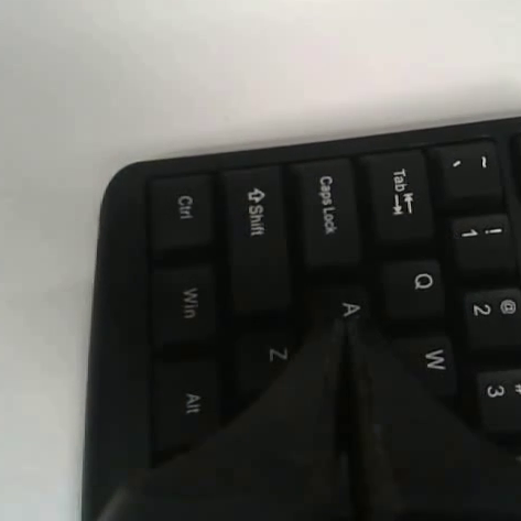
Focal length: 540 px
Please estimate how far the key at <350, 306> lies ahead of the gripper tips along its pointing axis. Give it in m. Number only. 0.020
